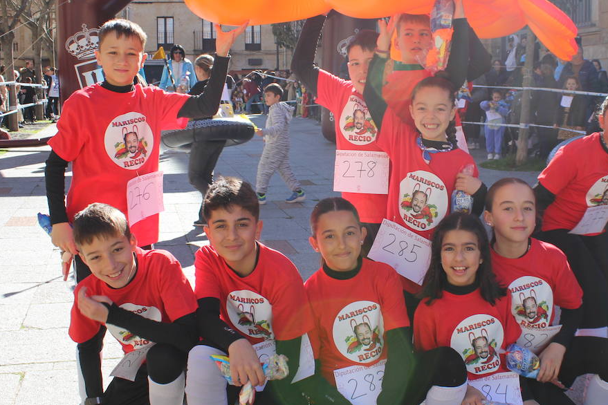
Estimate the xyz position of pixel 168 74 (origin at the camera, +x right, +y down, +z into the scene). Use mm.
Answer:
(-1909, -1808, 10603)

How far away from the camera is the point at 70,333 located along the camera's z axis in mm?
2963

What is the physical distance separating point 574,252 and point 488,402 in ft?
3.23

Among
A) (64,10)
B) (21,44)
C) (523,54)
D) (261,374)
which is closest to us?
(261,374)

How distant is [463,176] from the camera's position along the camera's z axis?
3.03 metres

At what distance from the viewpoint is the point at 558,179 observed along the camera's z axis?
337 cm

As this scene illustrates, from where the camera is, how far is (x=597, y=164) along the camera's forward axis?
336 cm

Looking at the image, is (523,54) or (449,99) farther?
(523,54)

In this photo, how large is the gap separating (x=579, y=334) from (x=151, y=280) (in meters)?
1.85

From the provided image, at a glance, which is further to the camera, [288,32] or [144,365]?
[288,32]

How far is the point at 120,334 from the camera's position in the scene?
2.96 meters

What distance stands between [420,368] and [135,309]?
3.61 feet

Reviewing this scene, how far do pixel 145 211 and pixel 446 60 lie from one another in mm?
1441

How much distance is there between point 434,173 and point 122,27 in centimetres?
141

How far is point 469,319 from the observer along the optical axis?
2841mm

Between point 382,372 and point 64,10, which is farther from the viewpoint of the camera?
point 64,10

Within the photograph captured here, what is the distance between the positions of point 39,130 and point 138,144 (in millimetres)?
18460

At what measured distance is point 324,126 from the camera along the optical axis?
43.9ft

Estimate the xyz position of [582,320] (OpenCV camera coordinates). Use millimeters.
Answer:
(1178, 501, 3079)

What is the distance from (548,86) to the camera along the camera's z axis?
1175 centimetres

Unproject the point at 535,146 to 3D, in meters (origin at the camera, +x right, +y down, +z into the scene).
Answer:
(3.69, -0.88, 11.54)

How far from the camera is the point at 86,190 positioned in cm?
316

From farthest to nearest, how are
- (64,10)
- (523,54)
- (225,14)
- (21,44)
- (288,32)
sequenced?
(21,44) > (288,32) > (523,54) > (64,10) > (225,14)
